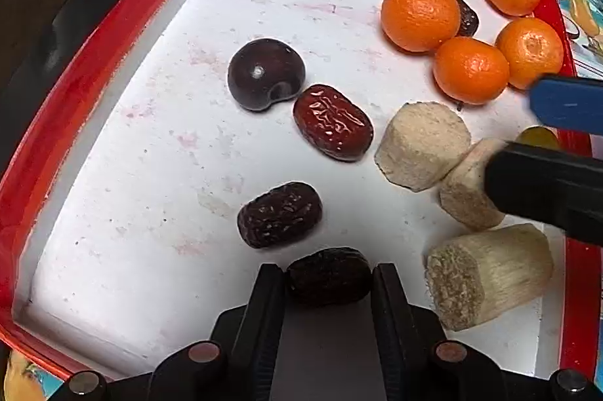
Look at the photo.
Operator: The red-rimmed white foam tray at (182, 4) is where the wrinkled dark-brown dried date has to end up. Which way does it move, left or right?
Robot: left
Operator: If the robot picked up the red-rimmed white foam tray at (182, 4) and carried it to the wrinkled dark-brown dried date, would that object end up farther from the camera or closer to it than where it started?
Robot: closer
Operator: one word, left or right: which side of the red-rimmed white foam tray at (182, 4) is the glossy red jujube on in the picture?
Robot: right
Operator: On the screen, to get to the wrinkled dark-brown dried date, which vertical direction does the round dark purple plum need to take?
Robot: down
Operator: In the robot's view, is the round dark purple plum wider than 57 mm? Yes or no?
Robot: no
